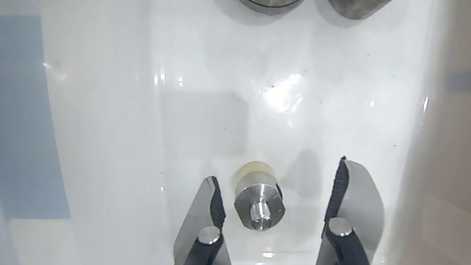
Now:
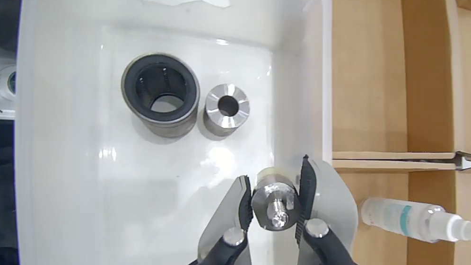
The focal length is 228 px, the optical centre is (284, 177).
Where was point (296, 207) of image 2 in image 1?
moved
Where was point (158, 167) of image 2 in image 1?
[242, 66]
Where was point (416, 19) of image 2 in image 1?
out of view
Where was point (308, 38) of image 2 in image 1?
out of view
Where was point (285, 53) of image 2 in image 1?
out of view
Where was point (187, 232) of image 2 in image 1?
[277, 179]
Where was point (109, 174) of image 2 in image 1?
[167, 71]
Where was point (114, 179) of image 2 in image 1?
[174, 81]
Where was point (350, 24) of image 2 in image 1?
out of view
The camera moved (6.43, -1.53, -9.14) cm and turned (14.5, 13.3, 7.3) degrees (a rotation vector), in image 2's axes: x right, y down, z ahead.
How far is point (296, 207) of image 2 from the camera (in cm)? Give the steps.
Same point in image 1: it moved, so can't triangulate
Estimated depth ≈ 11.3 cm
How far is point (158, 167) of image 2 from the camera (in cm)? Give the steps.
Same point in image 1: (242, 66)
Lens distortion: small
Corrected for the turn = (242, 66) rotated by (-14.5, -13.3, -7.3) degrees = (179, 135)
Shift in y = 135 - 167 = -32 px
Pixels from centre = 135 - 177 = -42 px
Depth = (focal length × move down - pixels from centre × move ahead) / shift = (228 × (-1.53) - (-42) × (-9.14)) / (-32) = (-348.84 - 383.88) / (-32) = -732.72 / (-32) = 22.9 cm
